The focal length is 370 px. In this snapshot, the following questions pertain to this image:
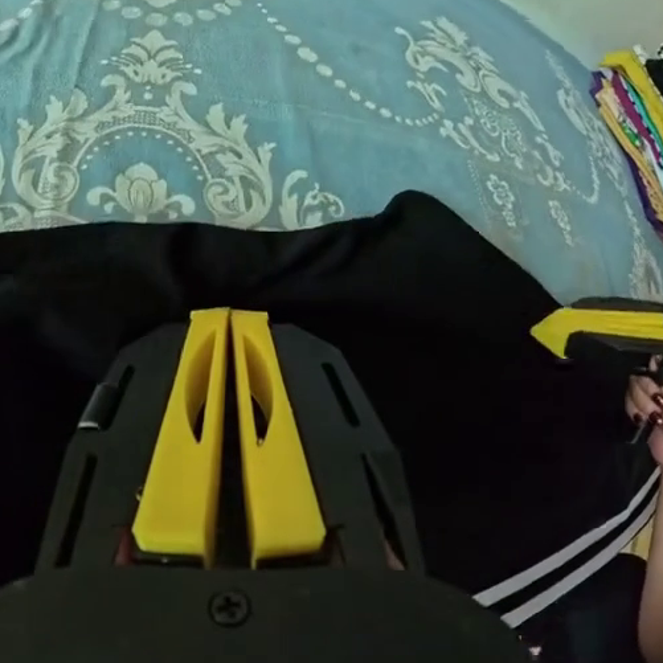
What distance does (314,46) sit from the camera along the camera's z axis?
13.60 inches

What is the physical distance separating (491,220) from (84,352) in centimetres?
40.9

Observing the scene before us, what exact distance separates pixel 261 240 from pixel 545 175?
0.491 meters

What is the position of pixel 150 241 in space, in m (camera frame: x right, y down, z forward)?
(-0.104, -0.054, 0.196)

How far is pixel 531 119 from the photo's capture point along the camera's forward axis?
535mm

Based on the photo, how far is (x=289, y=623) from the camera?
46mm

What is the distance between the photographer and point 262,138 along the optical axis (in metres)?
0.286

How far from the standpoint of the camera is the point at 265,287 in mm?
224

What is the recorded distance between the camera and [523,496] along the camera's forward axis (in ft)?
1.006

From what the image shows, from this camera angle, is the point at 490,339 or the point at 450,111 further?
the point at 450,111

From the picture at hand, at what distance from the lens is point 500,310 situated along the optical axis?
1.071 ft

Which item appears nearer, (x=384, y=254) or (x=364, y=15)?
(x=384, y=254)

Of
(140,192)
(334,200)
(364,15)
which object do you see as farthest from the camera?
(364,15)

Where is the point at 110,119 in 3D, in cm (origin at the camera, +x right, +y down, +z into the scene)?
(-16.5, -17.2, 23.0)

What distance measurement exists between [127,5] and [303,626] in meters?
0.484

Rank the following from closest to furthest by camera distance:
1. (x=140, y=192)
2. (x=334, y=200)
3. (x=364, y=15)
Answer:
(x=140, y=192), (x=334, y=200), (x=364, y=15)

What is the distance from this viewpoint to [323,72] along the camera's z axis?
34.0 centimetres

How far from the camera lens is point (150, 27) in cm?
26.4

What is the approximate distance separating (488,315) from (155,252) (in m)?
0.271

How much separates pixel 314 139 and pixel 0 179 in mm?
263

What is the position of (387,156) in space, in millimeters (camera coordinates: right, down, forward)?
(61, -167, 344)

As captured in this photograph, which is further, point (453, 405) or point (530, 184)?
point (530, 184)

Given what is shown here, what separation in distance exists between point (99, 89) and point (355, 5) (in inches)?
15.08
